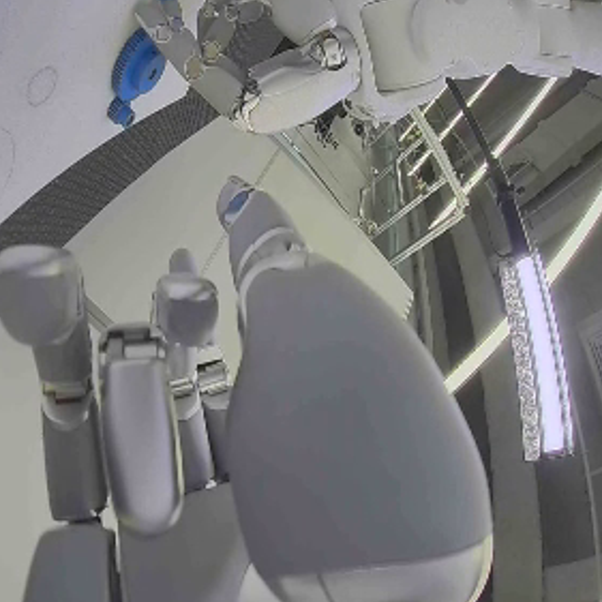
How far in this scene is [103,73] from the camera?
16.7 centimetres

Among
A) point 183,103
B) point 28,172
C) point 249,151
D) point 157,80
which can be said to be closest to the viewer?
point 28,172

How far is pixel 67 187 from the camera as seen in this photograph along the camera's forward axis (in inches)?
8.85

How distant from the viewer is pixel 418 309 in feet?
7.58

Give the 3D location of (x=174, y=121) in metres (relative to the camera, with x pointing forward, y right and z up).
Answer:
(0.403, -0.198, 0.235)

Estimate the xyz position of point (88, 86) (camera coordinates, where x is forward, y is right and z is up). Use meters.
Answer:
(0.160, -0.159, 0.135)

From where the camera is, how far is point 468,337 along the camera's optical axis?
6.718ft

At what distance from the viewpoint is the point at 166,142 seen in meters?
0.43

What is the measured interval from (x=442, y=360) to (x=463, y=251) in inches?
32.59

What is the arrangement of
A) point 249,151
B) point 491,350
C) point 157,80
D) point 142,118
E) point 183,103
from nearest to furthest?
point 157,80, point 142,118, point 183,103, point 249,151, point 491,350

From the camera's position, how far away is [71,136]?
0.18 metres

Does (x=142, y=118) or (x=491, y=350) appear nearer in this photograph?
(x=142, y=118)

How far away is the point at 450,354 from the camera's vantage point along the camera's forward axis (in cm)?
209.9

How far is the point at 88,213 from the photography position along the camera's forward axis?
1.026ft

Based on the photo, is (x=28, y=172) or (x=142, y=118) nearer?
(x=28, y=172)

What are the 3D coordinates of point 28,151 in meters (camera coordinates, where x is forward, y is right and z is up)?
(0.137, -0.191, 0.089)

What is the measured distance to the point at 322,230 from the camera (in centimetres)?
116.6

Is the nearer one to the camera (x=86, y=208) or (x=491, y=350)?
(x=86, y=208)

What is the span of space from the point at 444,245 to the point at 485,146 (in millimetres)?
2101

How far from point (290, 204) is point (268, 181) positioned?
11.0 centimetres

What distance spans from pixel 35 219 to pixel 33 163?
0.07 meters

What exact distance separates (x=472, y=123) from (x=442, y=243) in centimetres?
214.2

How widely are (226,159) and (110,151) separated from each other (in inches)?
29.92
